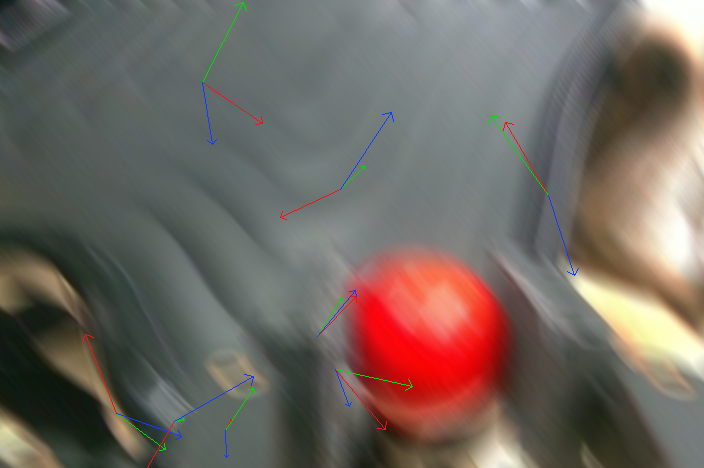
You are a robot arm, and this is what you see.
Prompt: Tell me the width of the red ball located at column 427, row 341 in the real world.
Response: 28 millimeters wide.

